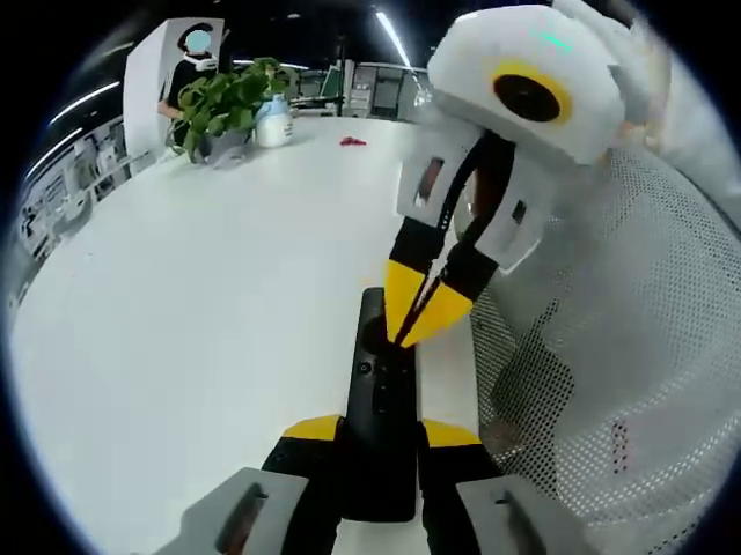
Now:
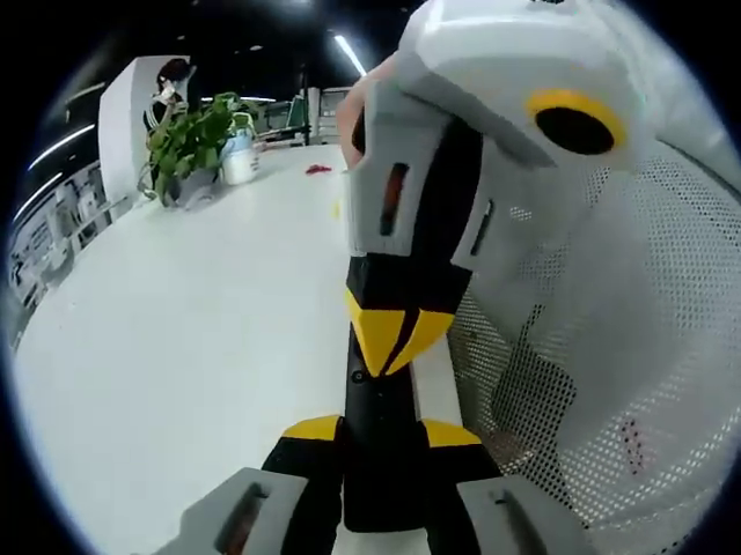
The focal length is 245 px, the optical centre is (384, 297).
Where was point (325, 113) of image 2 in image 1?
[358, 86]
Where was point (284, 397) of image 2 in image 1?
[311, 357]
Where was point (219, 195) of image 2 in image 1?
[250, 157]
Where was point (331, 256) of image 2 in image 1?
[364, 229]
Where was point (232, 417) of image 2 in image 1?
[257, 373]
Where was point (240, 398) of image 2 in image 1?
[267, 354]
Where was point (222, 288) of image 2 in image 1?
[253, 247]
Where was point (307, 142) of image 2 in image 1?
[339, 113]
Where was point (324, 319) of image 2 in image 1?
[355, 288]
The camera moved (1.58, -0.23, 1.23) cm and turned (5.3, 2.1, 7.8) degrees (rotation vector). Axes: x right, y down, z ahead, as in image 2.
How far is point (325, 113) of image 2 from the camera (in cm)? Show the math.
In image 1: (358, 86)
Lens distortion: too large to triangulate
Depth ≈ 458.2 cm
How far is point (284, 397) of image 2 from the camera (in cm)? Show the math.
In image 1: (311, 357)
Lens distortion: too large to triangulate
Depth ≈ 13.5 cm
